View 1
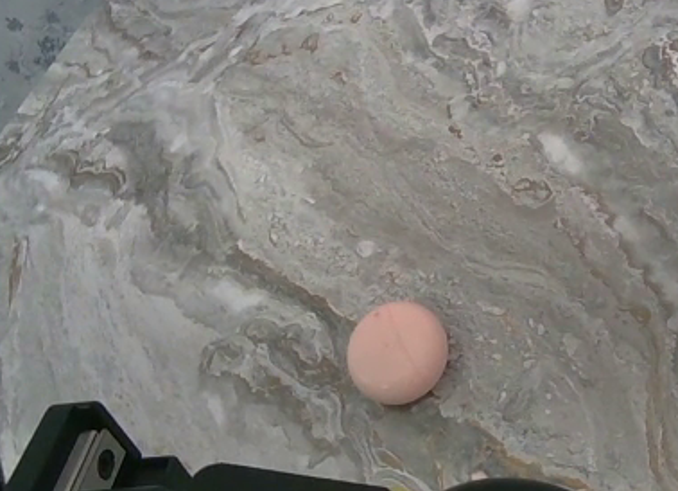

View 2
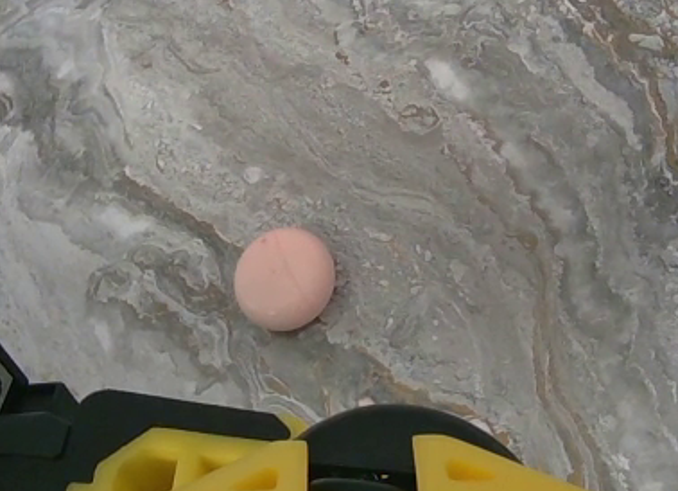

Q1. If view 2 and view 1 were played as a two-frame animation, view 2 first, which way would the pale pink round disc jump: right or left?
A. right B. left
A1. A

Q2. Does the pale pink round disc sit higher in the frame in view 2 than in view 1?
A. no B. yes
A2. B

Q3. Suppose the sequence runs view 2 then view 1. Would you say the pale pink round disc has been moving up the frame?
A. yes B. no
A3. B

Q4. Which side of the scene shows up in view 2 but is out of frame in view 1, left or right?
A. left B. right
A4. B

